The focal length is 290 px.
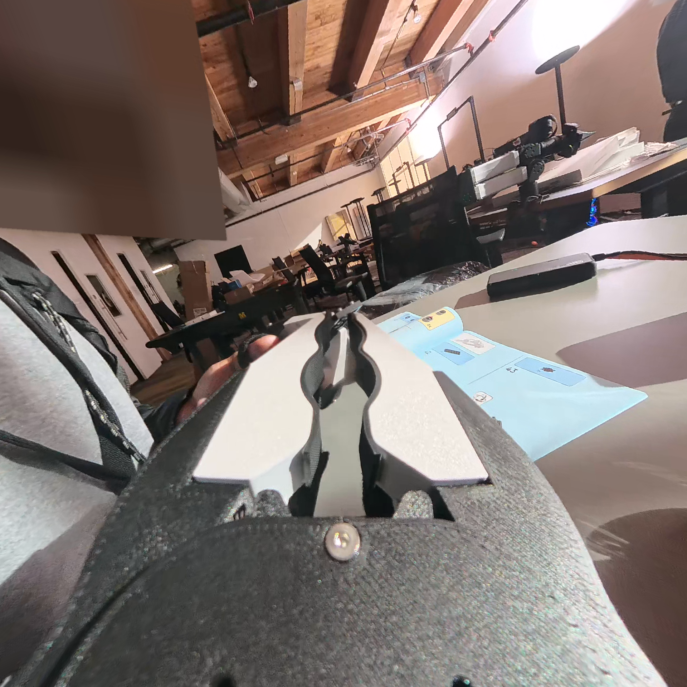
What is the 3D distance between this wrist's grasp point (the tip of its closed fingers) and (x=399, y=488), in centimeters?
9.8

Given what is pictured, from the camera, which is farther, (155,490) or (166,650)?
(155,490)

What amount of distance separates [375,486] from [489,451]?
156 mm

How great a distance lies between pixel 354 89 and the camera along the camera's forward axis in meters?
4.58

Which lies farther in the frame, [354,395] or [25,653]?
[354,395]

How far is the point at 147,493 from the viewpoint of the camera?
0.06 meters

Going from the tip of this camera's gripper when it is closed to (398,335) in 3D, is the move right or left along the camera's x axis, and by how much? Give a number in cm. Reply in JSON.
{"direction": "right", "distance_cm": 7.2}

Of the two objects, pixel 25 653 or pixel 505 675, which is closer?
pixel 505 675

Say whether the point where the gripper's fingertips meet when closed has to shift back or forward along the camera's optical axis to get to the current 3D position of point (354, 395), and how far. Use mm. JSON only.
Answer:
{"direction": "forward", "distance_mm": 184}

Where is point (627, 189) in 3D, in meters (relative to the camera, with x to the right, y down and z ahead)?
(0.957, -0.518, 0.972)

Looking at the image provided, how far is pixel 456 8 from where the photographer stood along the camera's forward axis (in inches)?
148.19

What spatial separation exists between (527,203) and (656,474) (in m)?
1.24

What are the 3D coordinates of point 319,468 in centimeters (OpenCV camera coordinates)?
(-2.1, 10.8, 25.0)

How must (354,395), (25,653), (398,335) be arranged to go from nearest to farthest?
(25,653) < (354,395) < (398,335)

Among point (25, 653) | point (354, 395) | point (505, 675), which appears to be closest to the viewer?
point (505, 675)

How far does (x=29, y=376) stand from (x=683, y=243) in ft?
2.25

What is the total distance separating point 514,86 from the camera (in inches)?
153.57

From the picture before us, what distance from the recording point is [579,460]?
0.564 feet

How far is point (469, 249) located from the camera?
1255mm

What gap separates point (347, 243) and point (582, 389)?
4.17 metres

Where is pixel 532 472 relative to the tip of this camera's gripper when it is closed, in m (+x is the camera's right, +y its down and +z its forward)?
(0.046, 0.045, -0.086)

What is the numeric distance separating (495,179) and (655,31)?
3435 millimetres

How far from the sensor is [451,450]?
0.234 ft

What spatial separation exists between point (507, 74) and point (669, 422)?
223.02 inches

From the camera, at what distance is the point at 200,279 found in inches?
95.35

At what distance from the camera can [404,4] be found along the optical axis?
3.80 m

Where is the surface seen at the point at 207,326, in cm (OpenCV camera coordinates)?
(-85.7, -10.7, 181.4)
